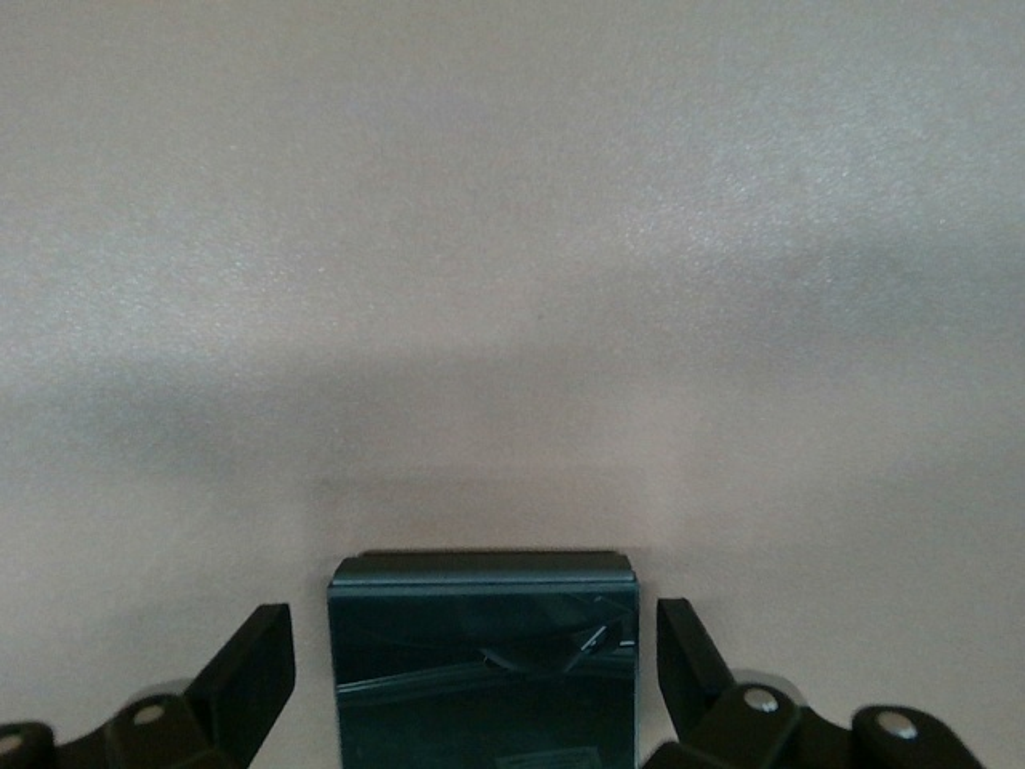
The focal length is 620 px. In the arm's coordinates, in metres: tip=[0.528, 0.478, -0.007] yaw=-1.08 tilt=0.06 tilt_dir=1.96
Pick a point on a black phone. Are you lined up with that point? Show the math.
Black phone: pixel (479, 673)
Spot straight below the gripper: (475, 612)
Gap right in the picture ≈ 0.003 m
Gap up in the picture ≈ -0.004 m
Picture right, in the arm's axes = (cos(yaw), sin(yaw)) = (cos(-1.08), sin(-1.08)) = (0.471, -0.882)
Picture up, in the arm's axes = (-sin(yaw), cos(yaw)) = (0.882, 0.471)
Move = gap right × picture right + gap up × picture up = 0.003 × (0.471, -0.882) + (-0.004) × (0.882, 0.471) = (-0.002, -0.005) m
Target = tip + move = (0.528, 0.478) + (-0.002, -0.005) = (0.526, 0.473) m
Length of the move = √((-0.002)² + (-0.005)²) = 0.005 m
Lined up (within 0.02 m)? 0.005 < 0.02, so yes
